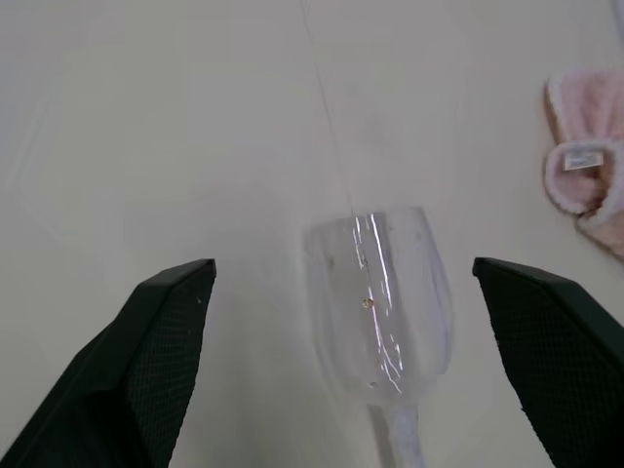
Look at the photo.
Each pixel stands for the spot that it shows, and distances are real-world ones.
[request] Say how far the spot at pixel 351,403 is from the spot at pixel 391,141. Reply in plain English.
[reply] Best guess: 164 mm.
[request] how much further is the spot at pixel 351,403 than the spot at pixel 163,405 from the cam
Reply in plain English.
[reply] It's 147 mm farther away.
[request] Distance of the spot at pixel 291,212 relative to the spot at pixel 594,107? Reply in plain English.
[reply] Estimated: 317 mm.
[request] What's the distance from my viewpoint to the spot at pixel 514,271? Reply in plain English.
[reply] 84 mm from the camera.
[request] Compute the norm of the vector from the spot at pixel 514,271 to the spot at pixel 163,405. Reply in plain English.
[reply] Straight line: 76 mm.
